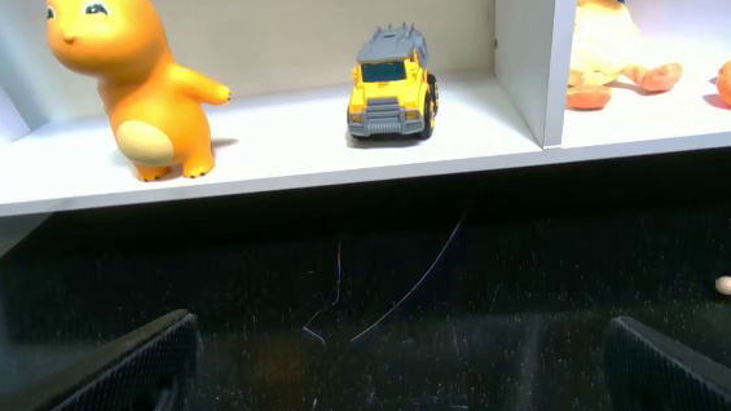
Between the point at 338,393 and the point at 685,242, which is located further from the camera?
the point at 685,242

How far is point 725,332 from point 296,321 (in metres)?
0.29

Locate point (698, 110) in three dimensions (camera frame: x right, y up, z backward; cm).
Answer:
(23.6, 6.8, -29.1)

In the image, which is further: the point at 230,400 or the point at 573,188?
the point at 573,188

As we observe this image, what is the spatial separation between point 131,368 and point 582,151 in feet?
0.95

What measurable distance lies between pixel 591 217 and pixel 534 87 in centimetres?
14.6

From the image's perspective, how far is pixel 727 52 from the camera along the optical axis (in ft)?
1.25

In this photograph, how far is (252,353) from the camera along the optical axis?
0.30 metres

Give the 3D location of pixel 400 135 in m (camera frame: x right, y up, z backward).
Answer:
(0.029, 0.057, -0.341)

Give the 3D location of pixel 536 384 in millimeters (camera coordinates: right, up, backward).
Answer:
(103, -108, -246)

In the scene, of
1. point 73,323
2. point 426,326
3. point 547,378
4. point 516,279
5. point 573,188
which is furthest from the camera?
point 573,188

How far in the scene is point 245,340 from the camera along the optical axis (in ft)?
1.01

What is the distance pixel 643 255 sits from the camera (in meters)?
0.32

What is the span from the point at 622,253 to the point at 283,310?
0.27 metres

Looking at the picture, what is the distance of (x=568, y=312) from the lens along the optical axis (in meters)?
0.29

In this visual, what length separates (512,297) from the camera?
0.31 m

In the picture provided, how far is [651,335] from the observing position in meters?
0.08

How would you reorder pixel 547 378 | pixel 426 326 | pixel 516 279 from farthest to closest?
pixel 516 279 → pixel 426 326 → pixel 547 378

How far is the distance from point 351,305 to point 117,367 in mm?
256

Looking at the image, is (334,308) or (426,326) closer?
(426,326)

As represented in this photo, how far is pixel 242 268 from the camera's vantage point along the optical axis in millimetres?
382

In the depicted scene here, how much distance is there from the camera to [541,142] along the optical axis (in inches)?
11.52

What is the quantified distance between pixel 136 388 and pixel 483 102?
0.35m
